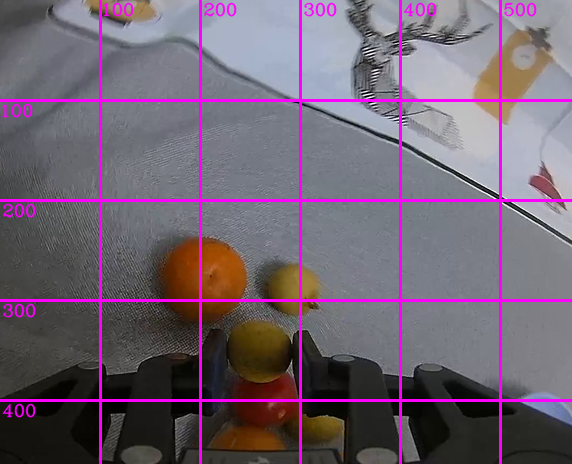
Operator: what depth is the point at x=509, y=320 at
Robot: 29.2 cm
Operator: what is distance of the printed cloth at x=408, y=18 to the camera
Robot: 35.4 cm
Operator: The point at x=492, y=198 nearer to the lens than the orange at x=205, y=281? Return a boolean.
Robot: false
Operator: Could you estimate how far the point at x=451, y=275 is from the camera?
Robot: 28.2 cm
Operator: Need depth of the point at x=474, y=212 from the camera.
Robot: 32.2 cm
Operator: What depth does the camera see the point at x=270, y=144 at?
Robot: 25.6 cm
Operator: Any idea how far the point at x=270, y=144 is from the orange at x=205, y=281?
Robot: 11.7 cm
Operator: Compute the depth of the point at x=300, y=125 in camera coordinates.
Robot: 27.7 cm
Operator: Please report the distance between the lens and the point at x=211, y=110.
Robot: 24.4 cm
